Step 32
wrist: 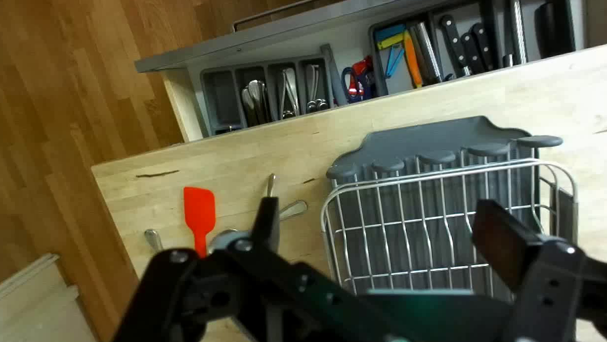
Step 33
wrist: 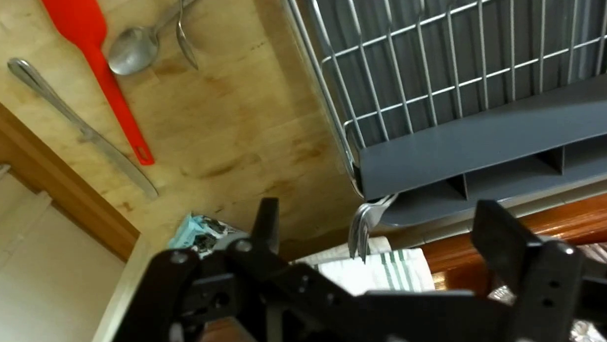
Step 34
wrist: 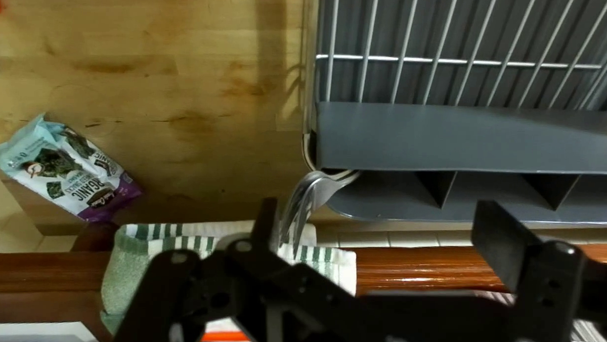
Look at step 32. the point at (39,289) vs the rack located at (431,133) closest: rack located at (431,133)
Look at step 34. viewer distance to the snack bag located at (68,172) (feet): 1.3
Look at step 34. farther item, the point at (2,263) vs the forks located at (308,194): point at (2,263)
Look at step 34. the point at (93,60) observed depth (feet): 1.2
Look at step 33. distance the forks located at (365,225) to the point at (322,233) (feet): 0.9
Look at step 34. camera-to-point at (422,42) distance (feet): 1.0
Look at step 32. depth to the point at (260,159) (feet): 2.0
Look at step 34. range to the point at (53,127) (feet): 1.3
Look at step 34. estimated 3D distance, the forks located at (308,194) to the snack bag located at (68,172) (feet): 1.0
